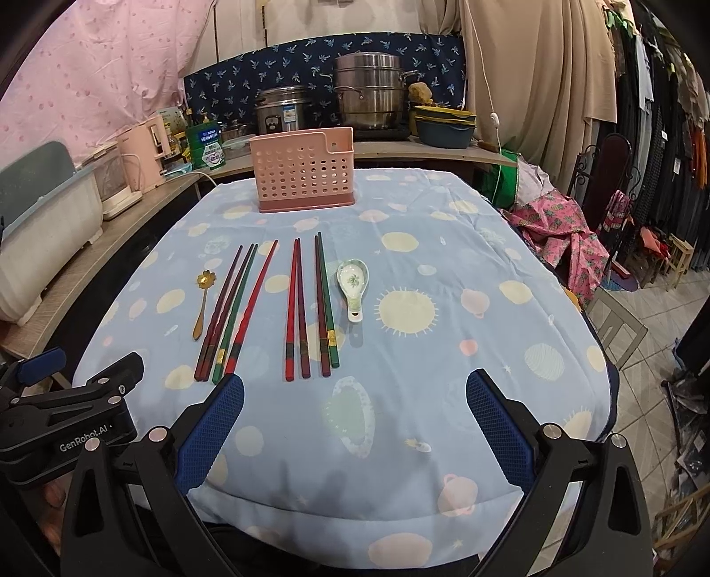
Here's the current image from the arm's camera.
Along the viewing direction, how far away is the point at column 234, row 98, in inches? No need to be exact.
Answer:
About 40 in from the camera.
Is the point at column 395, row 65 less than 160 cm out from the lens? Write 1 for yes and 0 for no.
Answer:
1
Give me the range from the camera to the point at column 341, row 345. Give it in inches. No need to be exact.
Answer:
Somewhere near 10 in.
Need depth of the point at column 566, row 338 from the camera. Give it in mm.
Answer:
242 mm from the camera.
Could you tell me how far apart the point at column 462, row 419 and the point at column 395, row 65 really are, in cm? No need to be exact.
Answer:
I get 108 cm.
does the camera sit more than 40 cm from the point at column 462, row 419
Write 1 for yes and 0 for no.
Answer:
0
